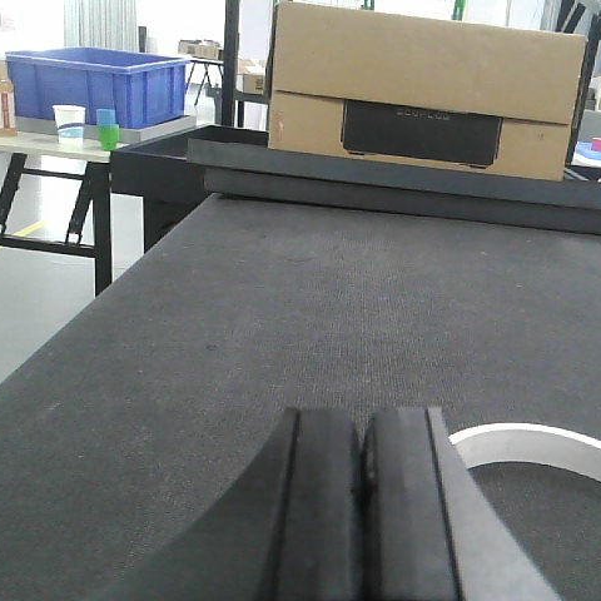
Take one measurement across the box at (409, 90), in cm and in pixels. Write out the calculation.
Real size ≈ 45.3 cm
Edge pixels: (269, 74), (573, 109)
Size in the image = √((573 − 269)² + (109 − 74)²) = 306 px
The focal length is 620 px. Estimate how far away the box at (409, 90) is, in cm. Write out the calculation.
Depth = focal length × real size ÷ size in the image = 620 × 45.3 ÷ 306 = 91.8 cm
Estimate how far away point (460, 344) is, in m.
0.539
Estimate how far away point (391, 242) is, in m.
0.809
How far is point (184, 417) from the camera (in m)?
0.399
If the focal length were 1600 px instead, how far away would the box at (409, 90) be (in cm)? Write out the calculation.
Depth = focal length × real size ÷ size in the image = 1600 × 45.3 ÷ 306 = 236.9 cm
